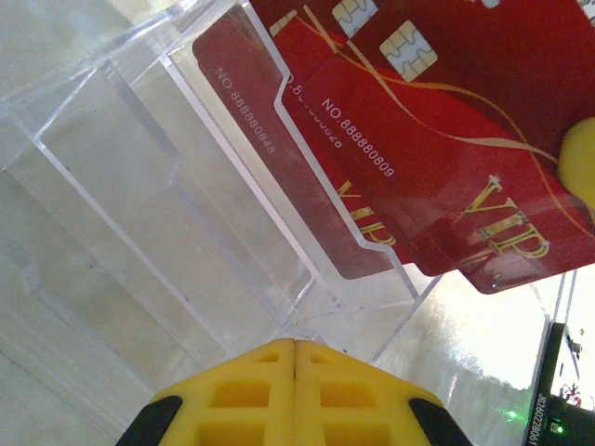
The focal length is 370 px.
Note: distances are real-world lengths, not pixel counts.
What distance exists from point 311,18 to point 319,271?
0.360 feet

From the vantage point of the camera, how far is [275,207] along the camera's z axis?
0.15 meters

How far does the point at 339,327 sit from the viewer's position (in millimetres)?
174

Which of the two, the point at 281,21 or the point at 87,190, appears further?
the point at 87,190

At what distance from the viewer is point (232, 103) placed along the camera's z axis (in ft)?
0.34

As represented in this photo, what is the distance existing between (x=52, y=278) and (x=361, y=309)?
0.13m

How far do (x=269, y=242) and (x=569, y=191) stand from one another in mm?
100

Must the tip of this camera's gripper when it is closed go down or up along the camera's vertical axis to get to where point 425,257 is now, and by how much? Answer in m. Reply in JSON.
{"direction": "up", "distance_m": 0.025}

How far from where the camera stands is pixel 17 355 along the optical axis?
0.321 feet

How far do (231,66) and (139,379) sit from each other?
10.0 centimetres

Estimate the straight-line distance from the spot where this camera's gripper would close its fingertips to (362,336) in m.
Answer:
0.10

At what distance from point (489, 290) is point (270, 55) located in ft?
0.30

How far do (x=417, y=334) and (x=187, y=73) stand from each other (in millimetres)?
182

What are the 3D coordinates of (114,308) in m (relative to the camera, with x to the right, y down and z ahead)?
(-0.055, 0.026, 0.113)

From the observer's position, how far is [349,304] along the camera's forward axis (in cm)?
17.8

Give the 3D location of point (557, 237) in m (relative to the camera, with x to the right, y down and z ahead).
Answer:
(0.068, 0.003, 0.092)

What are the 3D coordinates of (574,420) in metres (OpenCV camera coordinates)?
(0.236, 0.162, 0.303)

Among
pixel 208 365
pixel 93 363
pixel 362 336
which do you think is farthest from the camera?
pixel 362 336

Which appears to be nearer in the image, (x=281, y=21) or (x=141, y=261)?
(x=281, y=21)

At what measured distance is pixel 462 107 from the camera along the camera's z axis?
83 millimetres

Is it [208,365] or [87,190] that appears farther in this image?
[208,365]

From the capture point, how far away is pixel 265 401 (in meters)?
0.07

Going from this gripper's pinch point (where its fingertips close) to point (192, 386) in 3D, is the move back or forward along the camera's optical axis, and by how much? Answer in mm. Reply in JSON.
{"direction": "back", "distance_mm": 25}

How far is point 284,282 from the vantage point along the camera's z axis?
0.15 metres

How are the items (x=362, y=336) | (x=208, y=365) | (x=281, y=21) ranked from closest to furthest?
1. (x=281, y=21)
2. (x=208, y=365)
3. (x=362, y=336)

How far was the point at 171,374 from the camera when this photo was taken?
0.12m

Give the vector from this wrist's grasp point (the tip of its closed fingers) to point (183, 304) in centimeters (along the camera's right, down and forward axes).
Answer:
(-3.8, -0.7, 3.3)
